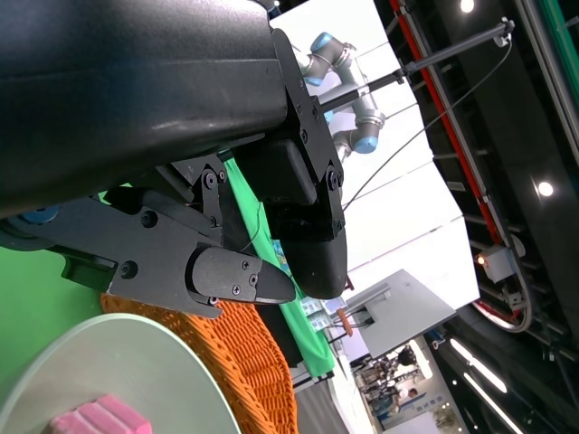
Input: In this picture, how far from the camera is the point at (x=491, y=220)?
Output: 4.56 m
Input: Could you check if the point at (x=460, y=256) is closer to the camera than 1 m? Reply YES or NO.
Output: NO
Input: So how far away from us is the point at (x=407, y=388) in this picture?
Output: 5.23 m
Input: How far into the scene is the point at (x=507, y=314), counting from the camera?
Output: 5.25 m
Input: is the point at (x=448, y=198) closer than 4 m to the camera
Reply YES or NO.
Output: YES
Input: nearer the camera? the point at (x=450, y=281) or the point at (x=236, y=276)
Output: the point at (x=236, y=276)
